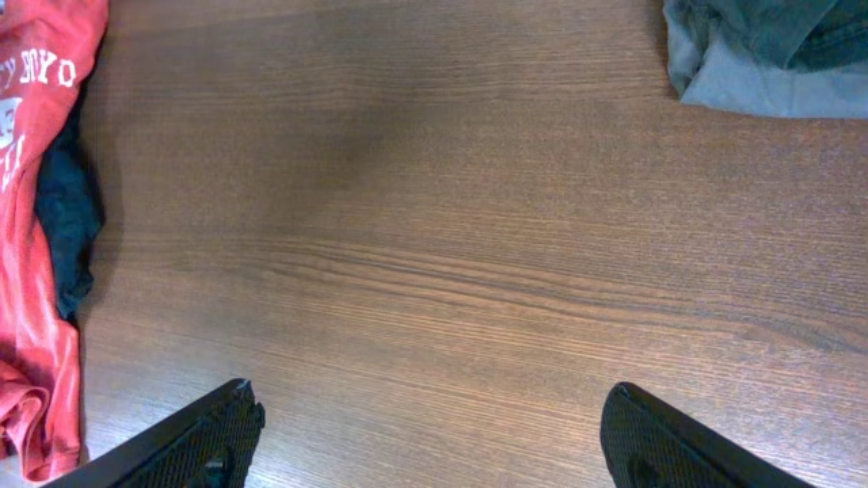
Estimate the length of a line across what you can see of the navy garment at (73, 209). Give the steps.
Real size ≈ 6.7 cm
Edge pixels: (38, 217), (99, 205)
Apparent size = √((99 - 38)² + (217 - 205)²) = 62 px
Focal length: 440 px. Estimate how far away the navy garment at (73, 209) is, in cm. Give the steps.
Distance = focal length × real size / apparent size = 440 × 6.7 / 62 = 47.5 cm
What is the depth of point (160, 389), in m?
0.42
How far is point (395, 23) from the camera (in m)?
0.41
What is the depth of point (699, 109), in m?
0.32
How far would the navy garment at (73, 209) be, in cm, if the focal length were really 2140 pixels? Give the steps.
Distance = focal length × real size / apparent size = 2140 × 6.7 / 62 = 231.3 cm
